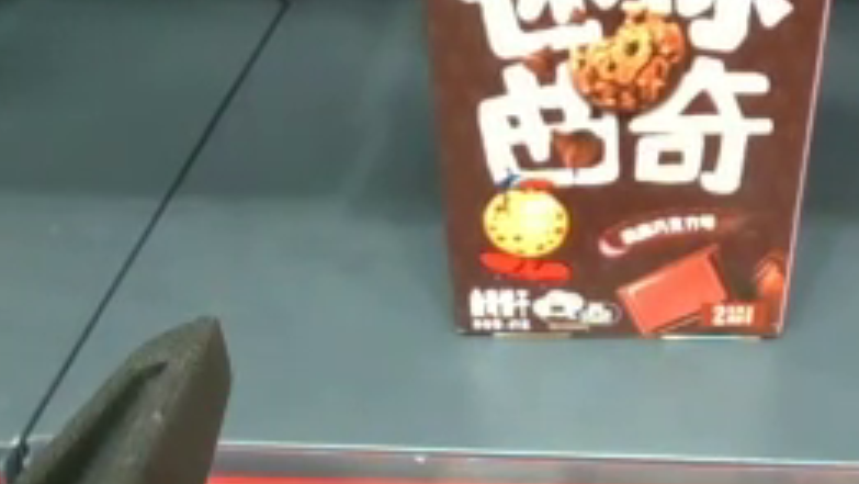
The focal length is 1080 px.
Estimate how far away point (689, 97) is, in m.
0.22
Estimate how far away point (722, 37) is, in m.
0.21
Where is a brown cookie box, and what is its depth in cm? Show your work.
Pixel: (623, 67)
Endpoints: (436, 67), (817, 67)
Apparent size = 817 - 436 = 381 px
Actual size ~ 7.8 cm
Distance = focal length * actual size / apparent size = 1080 * 7.8 / 381 = 22.1 cm
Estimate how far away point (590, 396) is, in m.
0.26
